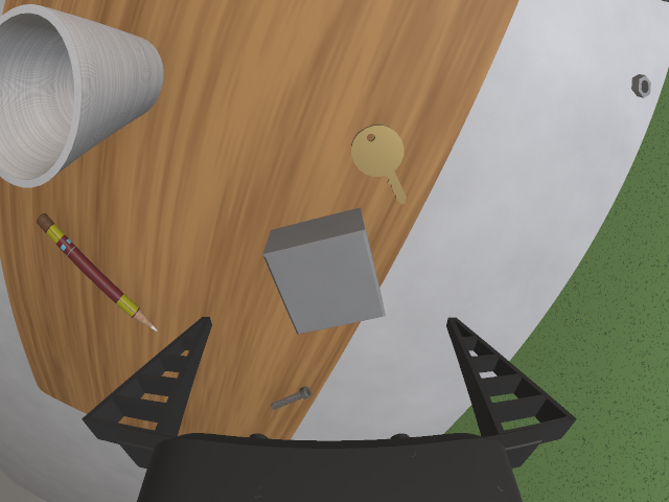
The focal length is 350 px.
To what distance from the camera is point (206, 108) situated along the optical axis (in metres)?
0.15

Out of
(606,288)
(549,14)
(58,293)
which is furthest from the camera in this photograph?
(606,288)

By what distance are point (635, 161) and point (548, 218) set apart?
1.642ft

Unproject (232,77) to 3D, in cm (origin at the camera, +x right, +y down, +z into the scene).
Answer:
(-4.9, -8.3, 14.7)

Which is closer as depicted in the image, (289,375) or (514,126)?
(514,126)

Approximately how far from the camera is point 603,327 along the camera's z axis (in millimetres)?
453

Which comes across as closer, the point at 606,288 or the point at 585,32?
the point at 585,32

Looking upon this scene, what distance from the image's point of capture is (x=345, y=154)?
16.8 cm

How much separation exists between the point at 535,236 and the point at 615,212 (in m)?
0.48

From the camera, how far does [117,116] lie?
11.0cm

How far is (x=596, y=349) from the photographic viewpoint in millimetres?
454

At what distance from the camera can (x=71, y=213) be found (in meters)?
0.18

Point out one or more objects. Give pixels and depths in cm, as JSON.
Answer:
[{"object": "pen", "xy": [91, 270], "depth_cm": 19.1}, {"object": "nut", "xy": [644, 88], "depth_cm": 13.8}, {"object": "bolt", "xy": [296, 395], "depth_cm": 24.9}, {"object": "block", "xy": [325, 271], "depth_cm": 16.6}, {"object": "cup", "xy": [46, 89], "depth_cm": 10.8}, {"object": "key", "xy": [379, 155], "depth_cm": 16.5}]

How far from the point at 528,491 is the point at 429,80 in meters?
0.69

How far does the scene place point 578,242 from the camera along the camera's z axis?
19.4cm

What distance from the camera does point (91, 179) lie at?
0.17 metres

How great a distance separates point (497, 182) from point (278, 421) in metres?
0.26

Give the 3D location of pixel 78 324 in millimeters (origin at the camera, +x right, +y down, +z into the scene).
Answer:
(-208, 60, 225)
